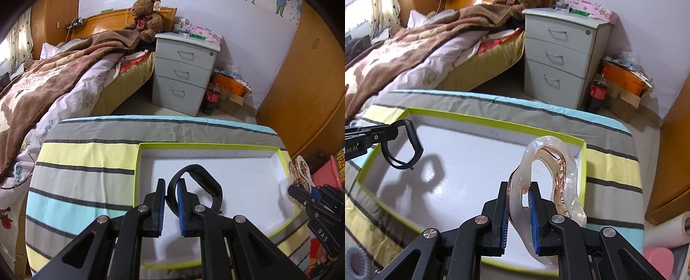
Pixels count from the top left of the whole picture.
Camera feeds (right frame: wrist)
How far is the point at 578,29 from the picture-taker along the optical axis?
607 millimetres

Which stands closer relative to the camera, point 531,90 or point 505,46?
point 505,46

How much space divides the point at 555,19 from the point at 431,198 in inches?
33.44

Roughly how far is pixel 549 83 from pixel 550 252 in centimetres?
97.4

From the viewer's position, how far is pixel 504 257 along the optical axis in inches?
5.35

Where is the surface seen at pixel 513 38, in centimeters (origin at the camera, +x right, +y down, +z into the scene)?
(-2.4, -57.5, 82.2)

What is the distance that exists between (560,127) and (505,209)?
0.183 m

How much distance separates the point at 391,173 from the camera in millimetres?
189

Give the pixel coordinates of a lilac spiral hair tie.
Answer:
[357, 263]

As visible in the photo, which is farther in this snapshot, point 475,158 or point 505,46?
point 505,46

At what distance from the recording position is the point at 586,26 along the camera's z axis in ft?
1.880

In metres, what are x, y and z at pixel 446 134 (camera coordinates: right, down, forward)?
(-0.107, -0.008, 0.234)

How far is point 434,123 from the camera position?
23.9 cm

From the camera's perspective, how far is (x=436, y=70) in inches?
21.73

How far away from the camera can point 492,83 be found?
116.6cm

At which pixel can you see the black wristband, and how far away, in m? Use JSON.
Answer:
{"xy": [403, 151], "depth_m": 0.215}

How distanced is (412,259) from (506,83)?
122.4 centimetres

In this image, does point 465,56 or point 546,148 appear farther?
point 465,56

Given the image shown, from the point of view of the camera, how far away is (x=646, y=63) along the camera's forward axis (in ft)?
2.594
